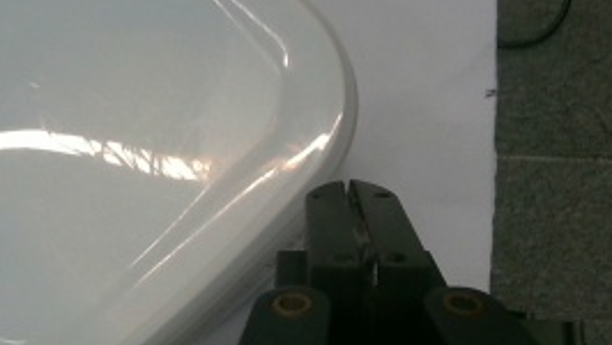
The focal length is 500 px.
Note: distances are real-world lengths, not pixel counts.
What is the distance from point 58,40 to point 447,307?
0.586ft

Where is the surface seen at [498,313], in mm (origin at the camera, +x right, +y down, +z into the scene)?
(27, 20, 69)

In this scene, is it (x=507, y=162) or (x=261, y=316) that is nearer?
(x=261, y=316)

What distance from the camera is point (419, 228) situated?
17.2 centimetres

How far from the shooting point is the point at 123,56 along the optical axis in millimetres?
183

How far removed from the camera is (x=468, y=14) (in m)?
0.187

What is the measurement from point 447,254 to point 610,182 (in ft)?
2.490

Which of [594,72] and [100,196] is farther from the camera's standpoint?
[594,72]

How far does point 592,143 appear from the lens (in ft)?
2.643

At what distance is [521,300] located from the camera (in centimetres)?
76.6

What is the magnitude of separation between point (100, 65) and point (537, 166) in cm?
76.6

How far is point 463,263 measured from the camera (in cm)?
16.6

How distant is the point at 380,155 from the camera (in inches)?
6.99

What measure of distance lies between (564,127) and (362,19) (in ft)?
2.435

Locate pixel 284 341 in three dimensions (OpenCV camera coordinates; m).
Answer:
(-0.003, 0.022, 0.064)

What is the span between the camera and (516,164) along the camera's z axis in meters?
0.809

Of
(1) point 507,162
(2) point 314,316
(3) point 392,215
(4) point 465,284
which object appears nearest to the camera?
(2) point 314,316

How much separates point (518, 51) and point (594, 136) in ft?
0.610

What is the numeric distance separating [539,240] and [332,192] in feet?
2.491

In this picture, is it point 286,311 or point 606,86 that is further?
point 606,86

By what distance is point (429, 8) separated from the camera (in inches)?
7.43

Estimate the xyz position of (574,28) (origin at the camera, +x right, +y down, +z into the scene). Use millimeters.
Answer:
(452, -242, 850)

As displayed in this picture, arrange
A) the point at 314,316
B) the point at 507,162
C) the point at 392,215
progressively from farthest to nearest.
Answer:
the point at 507,162 → the point at 392,215 → the point at 314,316
